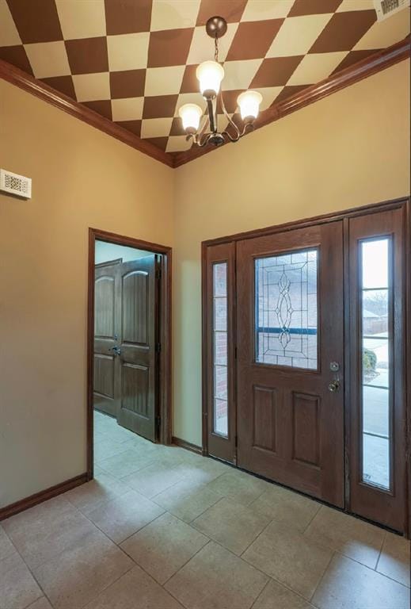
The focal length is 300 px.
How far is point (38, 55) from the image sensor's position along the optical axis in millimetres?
1996

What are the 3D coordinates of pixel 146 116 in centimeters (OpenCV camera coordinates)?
(-51, -163, 261)

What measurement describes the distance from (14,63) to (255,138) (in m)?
1.84

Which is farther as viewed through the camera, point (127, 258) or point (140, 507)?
point (127, 258)

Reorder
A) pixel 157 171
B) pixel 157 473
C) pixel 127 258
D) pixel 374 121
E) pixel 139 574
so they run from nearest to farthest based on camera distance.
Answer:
pixel 139 574 < pixel 374 121 < pixel 157 473 < pixel 157 171 < pixel 127 258

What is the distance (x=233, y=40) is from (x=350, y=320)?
198 centimetres

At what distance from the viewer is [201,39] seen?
6.24 feet

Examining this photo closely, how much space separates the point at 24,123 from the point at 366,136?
241cm

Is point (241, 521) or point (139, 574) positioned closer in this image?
point (139, 574)

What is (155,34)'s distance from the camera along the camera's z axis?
1.88 meters

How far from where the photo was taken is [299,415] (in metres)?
2.34

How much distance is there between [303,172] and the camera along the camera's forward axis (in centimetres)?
233

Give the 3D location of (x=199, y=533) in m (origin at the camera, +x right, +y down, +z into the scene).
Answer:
(-0.04, 1.46, 1.92)

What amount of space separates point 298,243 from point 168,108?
1.56 meters

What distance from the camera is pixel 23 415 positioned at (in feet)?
7.02

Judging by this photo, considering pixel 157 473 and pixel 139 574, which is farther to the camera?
pixel 157 473

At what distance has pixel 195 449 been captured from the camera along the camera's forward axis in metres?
2.98

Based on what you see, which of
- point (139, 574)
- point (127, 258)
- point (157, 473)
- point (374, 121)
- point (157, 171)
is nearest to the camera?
point (139, 574)

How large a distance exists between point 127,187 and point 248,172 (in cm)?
113

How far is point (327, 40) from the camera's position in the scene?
1.91 metres

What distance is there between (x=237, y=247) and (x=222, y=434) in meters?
1.73

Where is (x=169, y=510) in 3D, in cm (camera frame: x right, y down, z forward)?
(-25, 146, 213)

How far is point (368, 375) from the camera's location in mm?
2037
